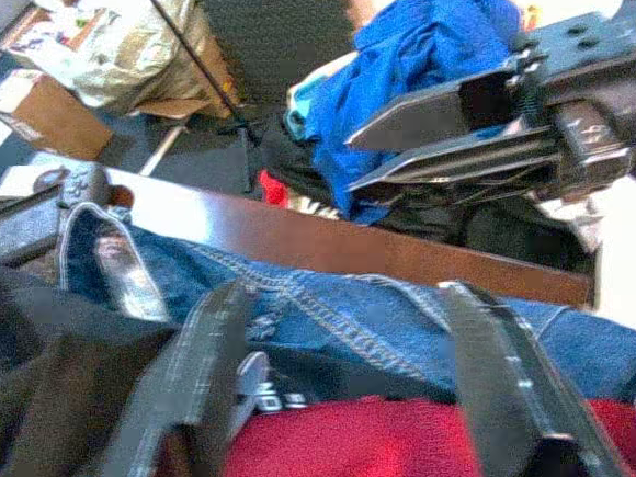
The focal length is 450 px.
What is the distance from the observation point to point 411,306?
0.841 feet

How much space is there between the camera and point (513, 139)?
158 mm

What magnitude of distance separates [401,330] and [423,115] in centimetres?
11.9

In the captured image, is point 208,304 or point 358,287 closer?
point 208,304

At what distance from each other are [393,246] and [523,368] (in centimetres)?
24.1

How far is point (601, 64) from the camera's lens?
0.14 m

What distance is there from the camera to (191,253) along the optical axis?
12.51 inches

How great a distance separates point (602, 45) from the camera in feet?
0.49

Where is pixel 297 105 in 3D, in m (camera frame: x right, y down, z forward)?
(-0.028, -0.183, 0.618)

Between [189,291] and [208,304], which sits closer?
[208,304]

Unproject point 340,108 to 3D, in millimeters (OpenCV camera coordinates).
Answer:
(26, -151, 517)

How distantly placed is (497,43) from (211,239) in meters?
0.33

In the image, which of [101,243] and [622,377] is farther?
[101,243]

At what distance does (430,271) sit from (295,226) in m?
0.12

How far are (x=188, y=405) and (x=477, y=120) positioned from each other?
0.17 metres

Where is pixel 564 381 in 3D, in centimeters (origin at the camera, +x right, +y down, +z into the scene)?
(4.1, 2.3, 7.4)

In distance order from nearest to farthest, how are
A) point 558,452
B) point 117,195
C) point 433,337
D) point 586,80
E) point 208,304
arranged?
point 558,452 < point 208,304 < point 586,80 < point 433,337 < point 117,195

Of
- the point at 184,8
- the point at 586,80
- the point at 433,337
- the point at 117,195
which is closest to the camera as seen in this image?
the point at 586,80

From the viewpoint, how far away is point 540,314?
0.712 feet

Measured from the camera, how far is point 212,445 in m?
0.08

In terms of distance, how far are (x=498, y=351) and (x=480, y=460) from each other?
0.069 ft

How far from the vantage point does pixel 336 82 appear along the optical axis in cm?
53.3

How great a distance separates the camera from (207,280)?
12.23 inches
